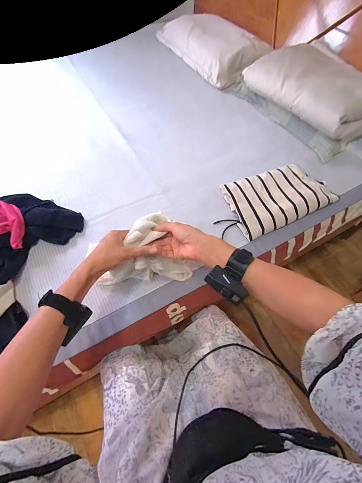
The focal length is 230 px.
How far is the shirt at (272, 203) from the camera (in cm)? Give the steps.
Edges: (244, 236), (338, 195)
Actual span: about 33.8 cm
Span in the image = sqrt((338 - 244)^2 + (236 - 195)^2) = 103 px
Distance = focal length * actual span / span in the image = 230 * 33.8 / 103 = 75.5 cm
